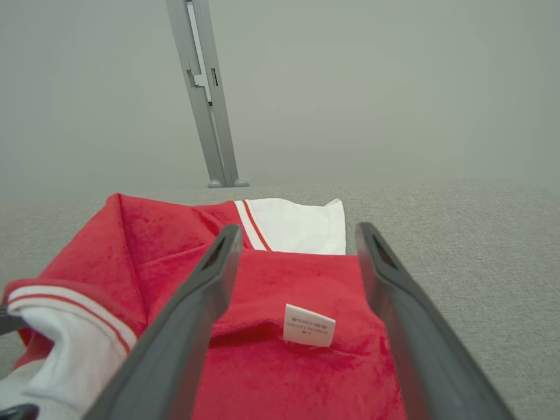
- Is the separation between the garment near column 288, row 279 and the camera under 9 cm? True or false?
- false
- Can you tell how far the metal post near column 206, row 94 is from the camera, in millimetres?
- ~658 mm
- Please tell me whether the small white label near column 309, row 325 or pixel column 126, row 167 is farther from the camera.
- pixel column 126, row 167
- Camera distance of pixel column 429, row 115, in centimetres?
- ~65.0 cm
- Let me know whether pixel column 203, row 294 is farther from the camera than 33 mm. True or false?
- true
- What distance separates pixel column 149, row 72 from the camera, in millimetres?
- ~639 mm
